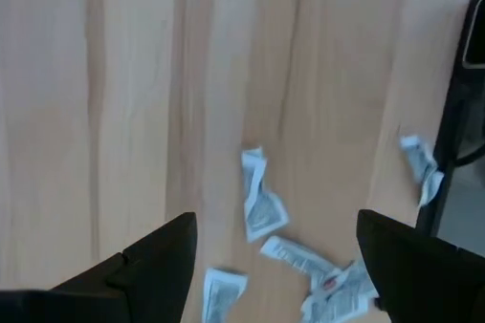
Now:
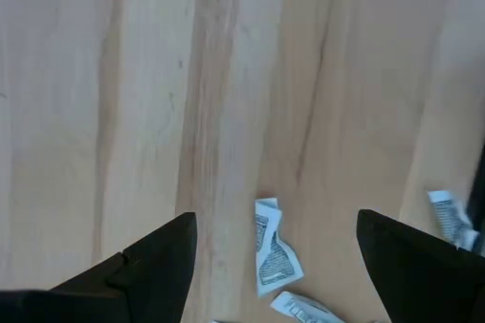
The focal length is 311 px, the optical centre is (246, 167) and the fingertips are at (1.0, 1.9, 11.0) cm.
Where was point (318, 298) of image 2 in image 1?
[302, 241]
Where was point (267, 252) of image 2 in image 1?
[254, 200]
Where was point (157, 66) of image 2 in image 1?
[142, 24]
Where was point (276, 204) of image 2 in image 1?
[261, 154]
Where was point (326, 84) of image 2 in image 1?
[303, 39]
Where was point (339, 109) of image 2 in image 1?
[315, 63]
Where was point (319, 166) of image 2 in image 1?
[299, 118]
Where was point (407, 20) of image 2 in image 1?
out of view
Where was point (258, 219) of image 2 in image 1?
[245, 169]
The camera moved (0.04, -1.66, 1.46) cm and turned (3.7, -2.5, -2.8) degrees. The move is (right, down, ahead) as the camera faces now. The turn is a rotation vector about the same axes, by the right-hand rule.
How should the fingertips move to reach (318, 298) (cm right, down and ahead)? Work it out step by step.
Match in image 1: (302, 241)
Lens distortion: small
Corrected for the turn = (302, 241) rotated by (-3.7, 2.5, 2.8) degrees = (313, 266)
Parallax in y = 266 − 298 = -32 px
Pixels from centre = 266 − 167 = 99 px
Depth = (focal length × move down − pixels from centre × move ahead) ÷ parallax = (311 × (-1.66) − 99 × 1.46) ÷ (-32) = (-516.26 − 144.54) ÷ (-32) = -660.8 ÷ (-32) = 20.6 cm
Right of the camera = (x − centre x) × depth ÷ focal length = (318 − 246) × 20.6 ÷ 311 = 4.8 cm
Down from the camera = (y − centre y) × depth ÷ focal length = (298 − 167) × 20.6 ÷ 311 = 8.7 cm
From the fingertips = (right, down, depth) − fingertips = (4.8, 8.7, 20.6) − (1.0, 1.9, 11.0) = (3.8, 6.8, 9.6) cm
Between the fingers? no
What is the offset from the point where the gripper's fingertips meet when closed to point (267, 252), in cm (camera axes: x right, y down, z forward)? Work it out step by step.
Match in image 1: (254, 200)
Lens distortion: small
Corrected for the turn = (254, 200) rotated by (-3.7, 2.5, 2.8) degrees = (266, 221)
Parallax in y = 221 − 252 = -31 px
Pixels from centre = 221 − 167 = 54 px
Depth = (focal length × move down − pixels from centre × move ahead) ÷ parallax = (311 × (-1.66) − 54 × 1.46) ÷ (-31) = (-516.26 − 78.84) ÷ (-31) = -595.1 ÷ (-31) = 19.2 cm
Right of the camera = (x − centre x) × depth ÷ focal length = (267 − 246) × 19.2 ÷ 311 = 1.3 cm
Down from the camera = (y − centre y) × depth ÷ focal length = (252 − 167) × 19.2 ÷ 311 = 5.2 cm
From the fingertips = (right, down, depth) − fingertips = (1.3, 5.2, 19.2) − (1.0, 1.9, 11.0) = (0.3, 3.3, 8.2) cm
Between the fingers? no
